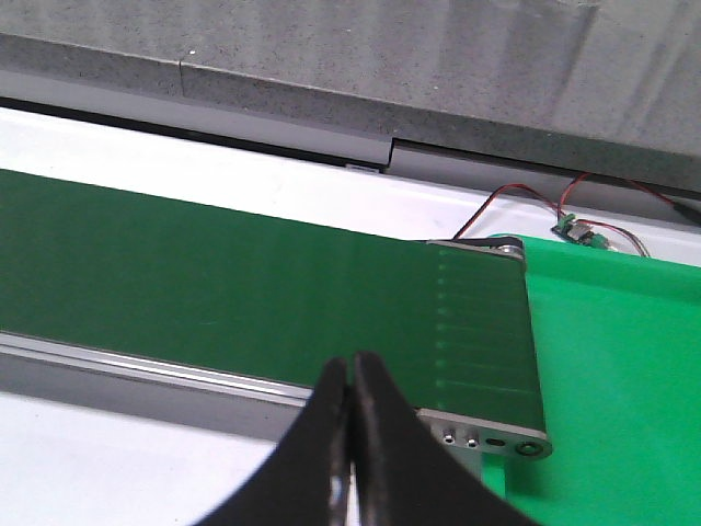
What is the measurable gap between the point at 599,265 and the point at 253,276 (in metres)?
0.32

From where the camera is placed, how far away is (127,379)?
1.093 feet

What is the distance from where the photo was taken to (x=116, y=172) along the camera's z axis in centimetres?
55.7

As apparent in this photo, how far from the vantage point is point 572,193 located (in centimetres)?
58.6

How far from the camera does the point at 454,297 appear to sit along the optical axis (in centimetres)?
38.6

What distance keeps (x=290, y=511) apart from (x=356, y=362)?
46 mm

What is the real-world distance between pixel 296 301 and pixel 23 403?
196mm

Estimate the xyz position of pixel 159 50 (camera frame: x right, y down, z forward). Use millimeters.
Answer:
(-194, -206, 562)

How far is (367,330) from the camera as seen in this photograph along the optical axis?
35.7cm

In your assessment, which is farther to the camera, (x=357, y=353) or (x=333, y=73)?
(x=333, y=73)

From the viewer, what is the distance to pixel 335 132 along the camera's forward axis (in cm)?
58.5

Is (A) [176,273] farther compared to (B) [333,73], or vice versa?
(B) [333,73]

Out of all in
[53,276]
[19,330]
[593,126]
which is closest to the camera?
[19,330]

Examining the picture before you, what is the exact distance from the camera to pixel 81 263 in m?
0.37

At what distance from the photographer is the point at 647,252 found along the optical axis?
54.8 centimetres

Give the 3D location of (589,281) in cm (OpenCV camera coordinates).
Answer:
(22.3, 2.8, 49.9)

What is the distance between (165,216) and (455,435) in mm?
263

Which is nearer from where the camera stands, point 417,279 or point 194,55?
point 417,279

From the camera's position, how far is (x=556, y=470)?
36.7cm

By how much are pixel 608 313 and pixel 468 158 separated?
0.691 feet

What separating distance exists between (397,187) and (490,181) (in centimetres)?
10.3

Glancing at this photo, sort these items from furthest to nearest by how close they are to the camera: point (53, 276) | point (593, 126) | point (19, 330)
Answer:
point (593, 126) > point (53, 276) > point (19, 330)

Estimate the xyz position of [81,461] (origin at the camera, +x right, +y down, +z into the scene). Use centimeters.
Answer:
(-16.7, 13.3, 34.2)
